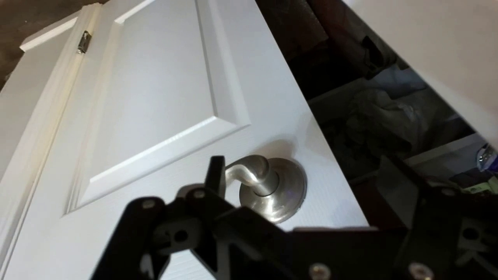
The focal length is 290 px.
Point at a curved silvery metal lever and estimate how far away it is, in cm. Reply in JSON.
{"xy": [272, 193], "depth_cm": 25.3}
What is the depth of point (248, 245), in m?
0.082
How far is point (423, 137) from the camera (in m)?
0.715
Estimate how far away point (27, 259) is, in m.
0.378
